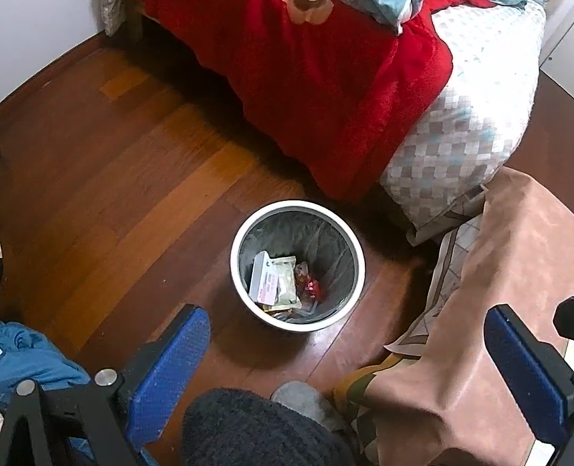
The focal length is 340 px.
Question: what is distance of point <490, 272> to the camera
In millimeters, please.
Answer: 489

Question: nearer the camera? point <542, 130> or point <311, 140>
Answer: point <311, 140>

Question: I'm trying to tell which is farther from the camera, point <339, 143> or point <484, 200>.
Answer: point <339, 143>

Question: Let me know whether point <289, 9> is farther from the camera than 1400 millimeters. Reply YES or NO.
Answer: NO.

